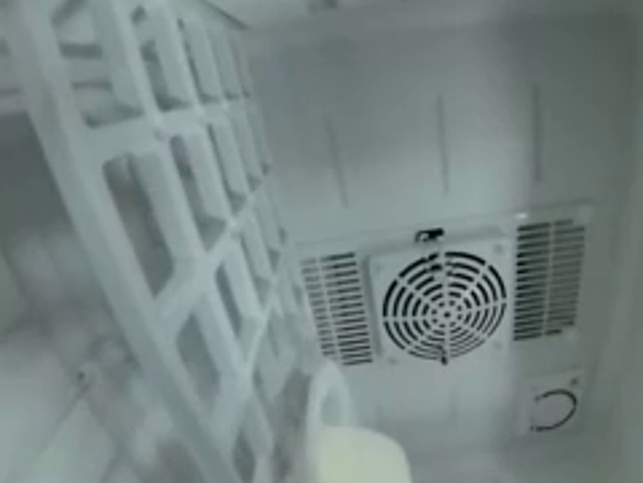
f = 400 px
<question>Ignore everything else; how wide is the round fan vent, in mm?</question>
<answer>about 81 mm</answer>
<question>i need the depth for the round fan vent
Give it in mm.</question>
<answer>about 248 mm</answer>
